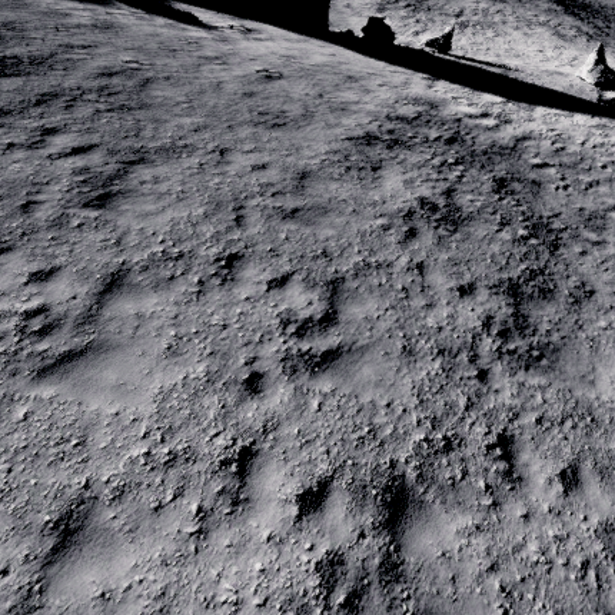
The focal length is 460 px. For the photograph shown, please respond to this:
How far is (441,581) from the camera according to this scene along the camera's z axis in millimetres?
5752

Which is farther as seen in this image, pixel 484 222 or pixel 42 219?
pixel 484 222

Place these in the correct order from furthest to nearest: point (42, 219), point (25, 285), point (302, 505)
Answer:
point (42, 219) → point (25, 285) → point (302, 505)

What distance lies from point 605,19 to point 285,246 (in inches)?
3359

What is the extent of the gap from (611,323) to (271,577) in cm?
889

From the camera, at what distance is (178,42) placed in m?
16.0

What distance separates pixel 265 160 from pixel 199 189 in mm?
2258

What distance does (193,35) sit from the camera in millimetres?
16981

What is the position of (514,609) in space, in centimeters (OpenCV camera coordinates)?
(253, 372, 569)

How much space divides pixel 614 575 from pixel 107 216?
10200mm

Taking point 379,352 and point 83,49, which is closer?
point 379,352

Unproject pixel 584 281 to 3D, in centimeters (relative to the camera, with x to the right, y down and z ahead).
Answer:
(654, -63, 1099)

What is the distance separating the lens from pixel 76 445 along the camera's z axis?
235 inches

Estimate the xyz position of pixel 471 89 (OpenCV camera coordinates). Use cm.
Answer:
(736, -985, 2080)

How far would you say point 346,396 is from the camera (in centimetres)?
738

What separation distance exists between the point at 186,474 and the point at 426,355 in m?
4.62

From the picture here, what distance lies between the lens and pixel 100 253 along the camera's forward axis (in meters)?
8.41

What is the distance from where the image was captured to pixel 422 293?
9.50 m

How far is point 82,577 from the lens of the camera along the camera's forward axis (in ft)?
16.5

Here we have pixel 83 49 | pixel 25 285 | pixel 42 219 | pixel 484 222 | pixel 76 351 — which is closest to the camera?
pixel 76 351

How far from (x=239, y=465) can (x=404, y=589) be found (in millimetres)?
2542

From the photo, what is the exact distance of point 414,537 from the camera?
606cm

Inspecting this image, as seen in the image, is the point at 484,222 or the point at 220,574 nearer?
the point at 220,574
